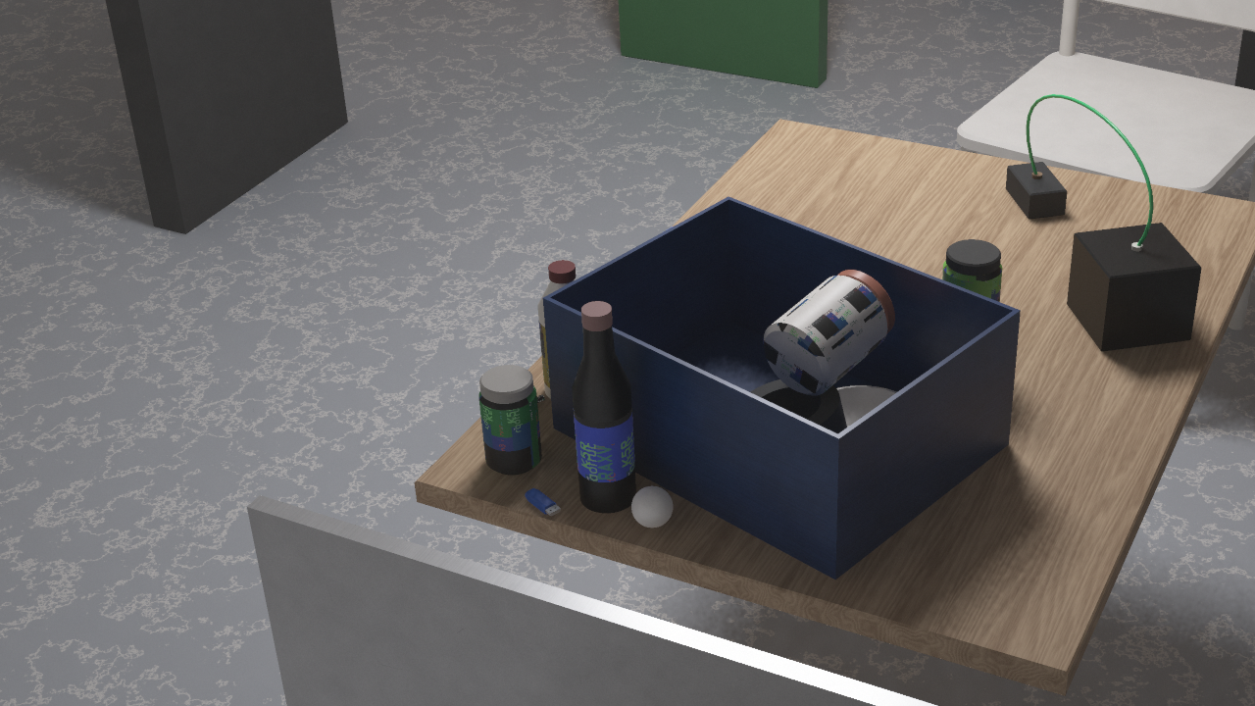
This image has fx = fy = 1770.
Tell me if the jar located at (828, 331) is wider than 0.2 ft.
Yes
